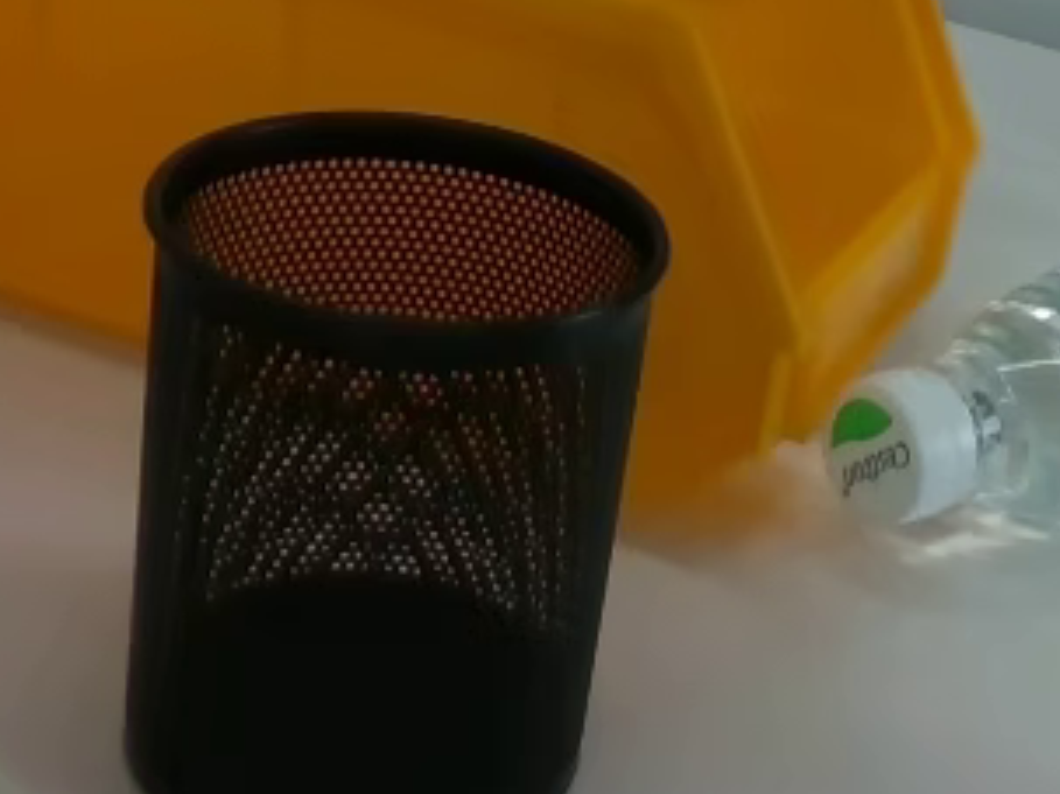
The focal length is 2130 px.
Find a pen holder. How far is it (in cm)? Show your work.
Location: (327, 529)
Opposite edges: (143, 489), (615, 508)
Apparent size = sqrt((615 - 143)^2 + (508 - 489)^2) = 472 px
Real size: about 7.4 cm
Distance from the camera = focal length * real size / apparent size = 2130 * 7.4 / 472 = 33.4 cm
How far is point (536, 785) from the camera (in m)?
0.362
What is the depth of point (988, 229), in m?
0.656
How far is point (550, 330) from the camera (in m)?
0.312
